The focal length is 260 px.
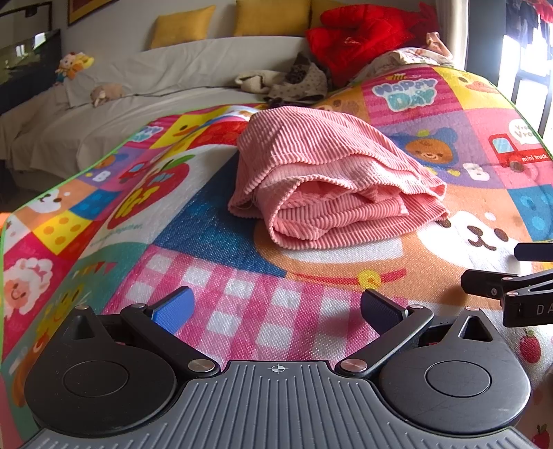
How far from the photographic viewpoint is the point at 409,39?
710 mm

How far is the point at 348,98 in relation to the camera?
1.642 feet

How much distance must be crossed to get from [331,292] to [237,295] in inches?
2.42

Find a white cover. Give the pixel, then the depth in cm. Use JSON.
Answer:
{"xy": [145, 89], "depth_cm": 122.0}

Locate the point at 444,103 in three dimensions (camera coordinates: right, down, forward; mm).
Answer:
(331, -246, 388)

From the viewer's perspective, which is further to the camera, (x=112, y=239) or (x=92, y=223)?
(x=92, y=223)

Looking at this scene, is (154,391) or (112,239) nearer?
(154,391)

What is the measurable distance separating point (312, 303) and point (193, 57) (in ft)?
4.649

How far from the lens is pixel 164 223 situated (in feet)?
0.695

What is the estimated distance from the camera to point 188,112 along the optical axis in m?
0.770

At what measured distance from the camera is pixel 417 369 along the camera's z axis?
55mm

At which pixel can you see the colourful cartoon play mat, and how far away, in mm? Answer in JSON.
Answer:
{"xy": [214, 241], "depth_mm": 197}

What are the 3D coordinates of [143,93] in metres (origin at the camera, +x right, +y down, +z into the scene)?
(-0.781, -0.791, 1.230)

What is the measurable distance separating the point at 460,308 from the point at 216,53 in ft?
4.567

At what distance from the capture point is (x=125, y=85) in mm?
1228

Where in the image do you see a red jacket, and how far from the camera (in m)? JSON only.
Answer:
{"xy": [359, 37], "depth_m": 0.775}

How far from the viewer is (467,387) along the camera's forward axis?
0.042 m

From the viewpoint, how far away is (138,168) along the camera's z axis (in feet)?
1.803

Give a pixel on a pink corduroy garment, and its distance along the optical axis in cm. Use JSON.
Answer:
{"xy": [331, 180], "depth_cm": 17.5}

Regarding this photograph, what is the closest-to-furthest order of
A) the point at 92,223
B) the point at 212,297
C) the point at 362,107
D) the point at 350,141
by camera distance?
1. the point at 212,297
2. the point at 350,141
3. the point at 92,223
4. the point at 362,107

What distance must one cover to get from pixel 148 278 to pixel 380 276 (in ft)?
0.541
